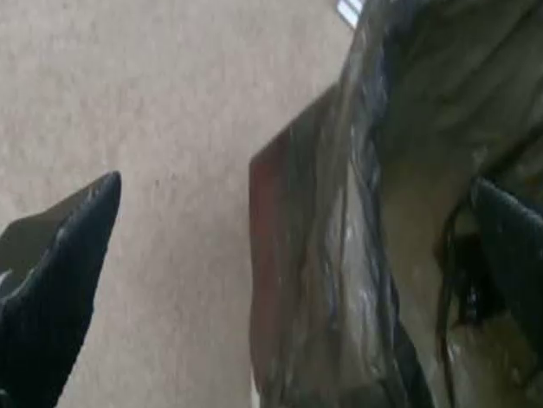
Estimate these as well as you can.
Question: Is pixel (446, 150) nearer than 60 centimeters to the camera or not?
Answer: yes

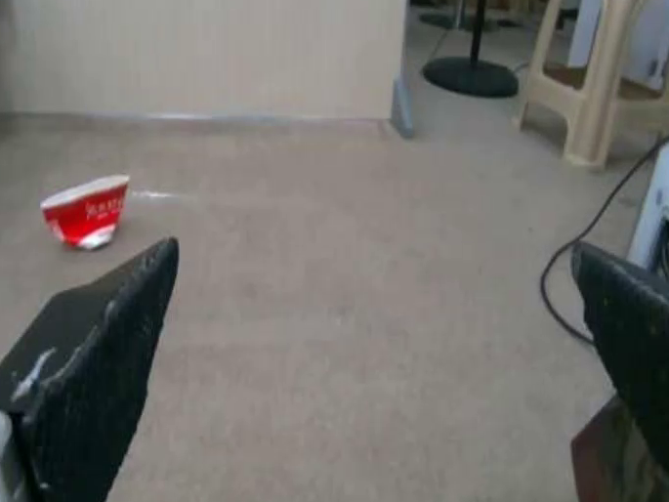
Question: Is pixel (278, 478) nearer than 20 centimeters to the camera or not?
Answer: no

